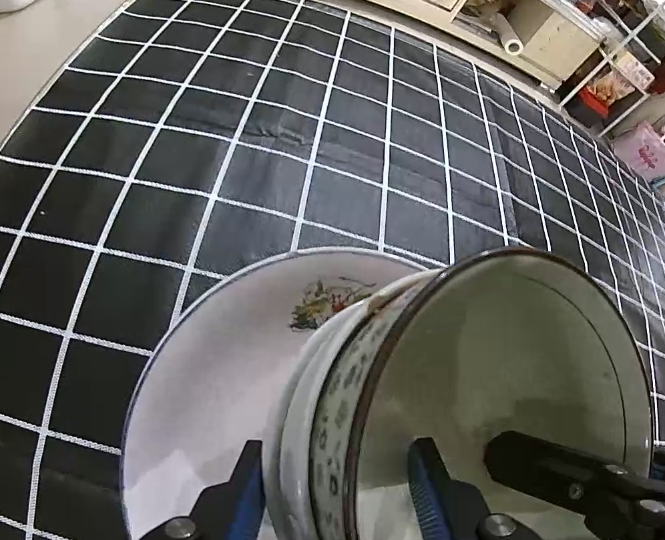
(1) What distance separates the spot at pixel (75,495) from the spot at pixel (157,431) in metres? Leave out the unit.
Solution: 0.069
(2) Say the depth of the spot at pixel (157,431). Measure in metres. Leave out the unit.
Solution: 0.116
(3) Check which of the spot at pixel (559,322) and the spot at pixel (424,52) is farther from the camera.
Solution: spot at pixel (424,52)
(4) So how far away from us is the spot at pixel (278,265) in this picture in metres? Leave out the unit.
Solution: 0.155
(5) What's the distance from my viewpoint to the spot at pixel (75,495) in metres? Leave out the unit.
Solution: 0.129
(6) What's the depth to the spot at pixel (654,215) in metres? Leave out the unit.
Solution: 0.462
